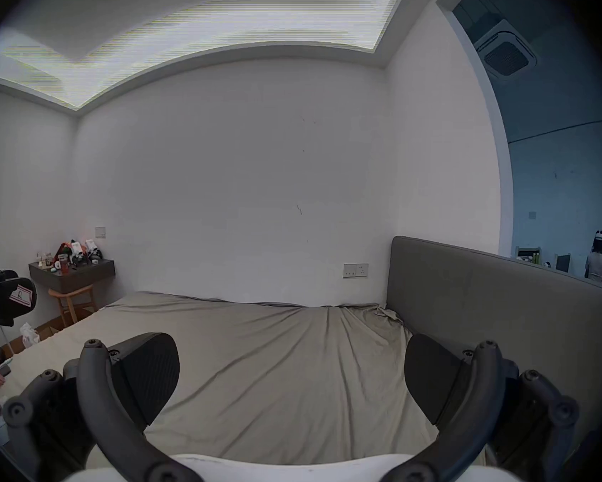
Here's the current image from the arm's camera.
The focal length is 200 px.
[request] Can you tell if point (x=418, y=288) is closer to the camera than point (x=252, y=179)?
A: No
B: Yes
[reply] B
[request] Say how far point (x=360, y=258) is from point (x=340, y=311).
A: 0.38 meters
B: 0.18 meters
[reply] A
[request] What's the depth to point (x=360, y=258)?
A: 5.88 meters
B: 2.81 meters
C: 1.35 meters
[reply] C
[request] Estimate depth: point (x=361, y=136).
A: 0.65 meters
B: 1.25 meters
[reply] B
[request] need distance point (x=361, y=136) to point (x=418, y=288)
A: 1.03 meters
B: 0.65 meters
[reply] A
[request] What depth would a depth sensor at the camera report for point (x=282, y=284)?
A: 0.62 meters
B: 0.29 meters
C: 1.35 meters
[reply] C
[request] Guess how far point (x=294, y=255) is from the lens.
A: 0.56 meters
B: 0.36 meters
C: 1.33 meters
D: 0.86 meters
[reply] C
